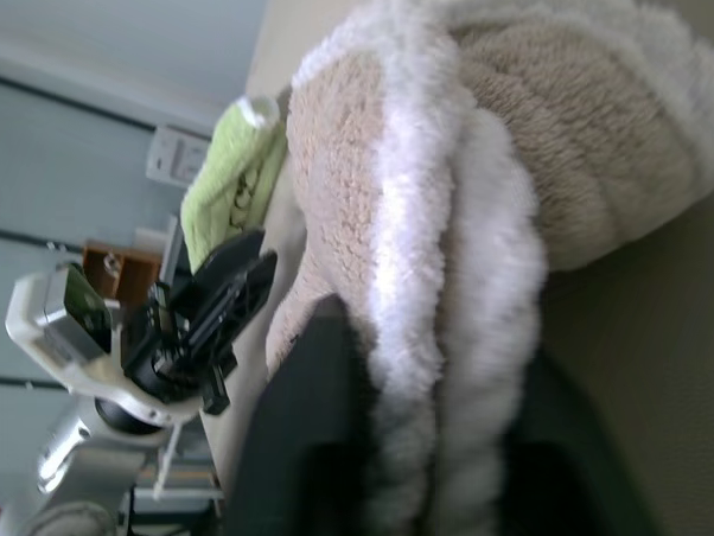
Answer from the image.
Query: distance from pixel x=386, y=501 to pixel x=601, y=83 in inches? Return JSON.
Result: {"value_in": 2.7}
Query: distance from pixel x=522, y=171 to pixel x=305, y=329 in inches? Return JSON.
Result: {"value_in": 1.5}
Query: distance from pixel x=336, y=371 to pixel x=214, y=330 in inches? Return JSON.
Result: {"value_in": 8.2}
